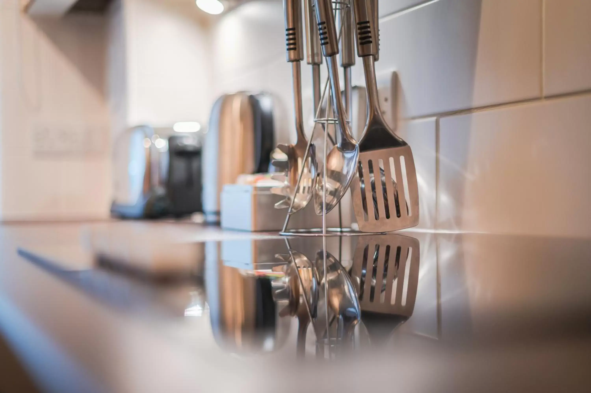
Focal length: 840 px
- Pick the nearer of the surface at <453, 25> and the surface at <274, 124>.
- The closer one is the surface at <453, 25>.
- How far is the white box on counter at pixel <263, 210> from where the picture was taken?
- Its depth is about 1.27 metres.
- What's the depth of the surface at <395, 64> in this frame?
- About 1.31 metres.
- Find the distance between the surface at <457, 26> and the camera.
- Approximately 1.20 metres.
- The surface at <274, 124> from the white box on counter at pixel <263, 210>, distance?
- Estimated: 0.33 metres.
